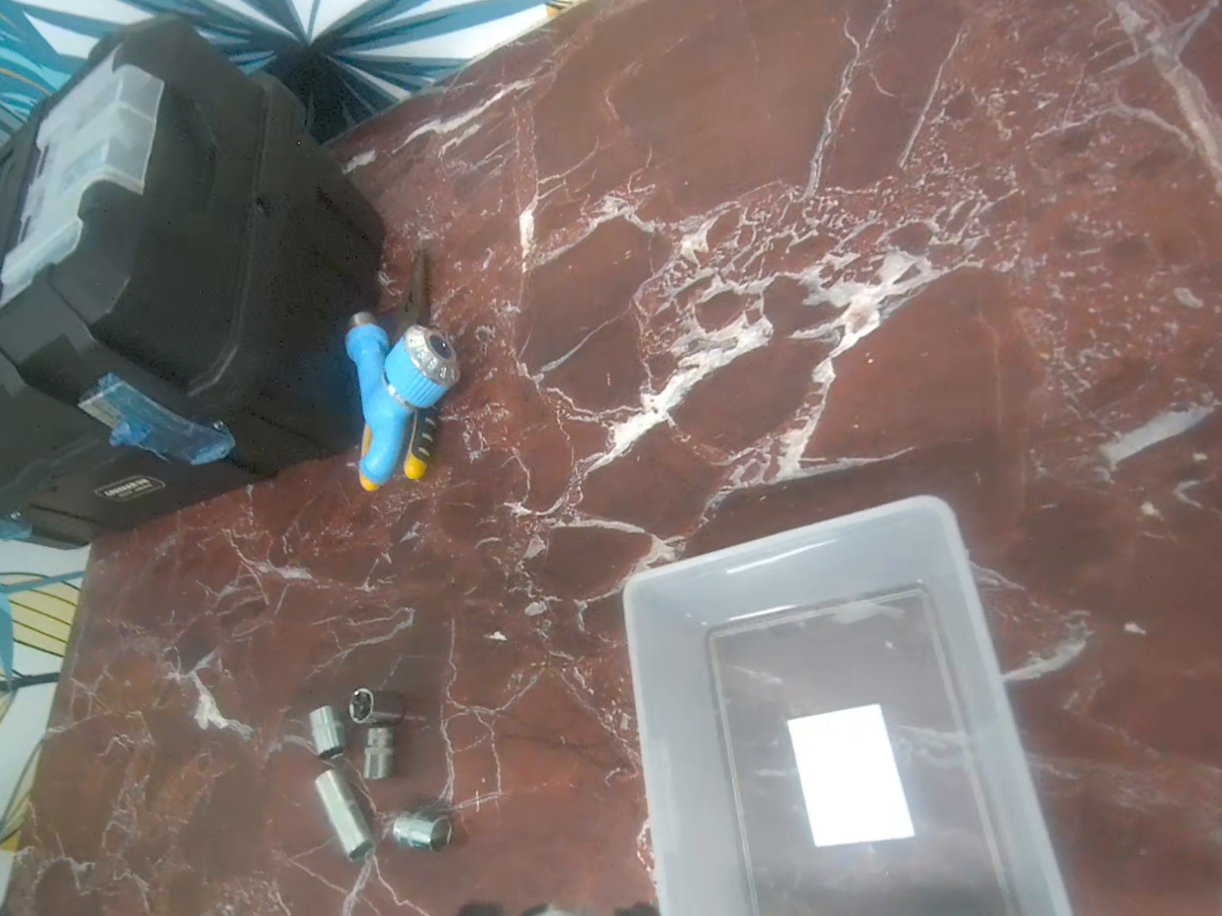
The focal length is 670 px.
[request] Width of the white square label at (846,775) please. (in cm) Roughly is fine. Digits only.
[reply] 4
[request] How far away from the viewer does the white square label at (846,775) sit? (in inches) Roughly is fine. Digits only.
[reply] 10
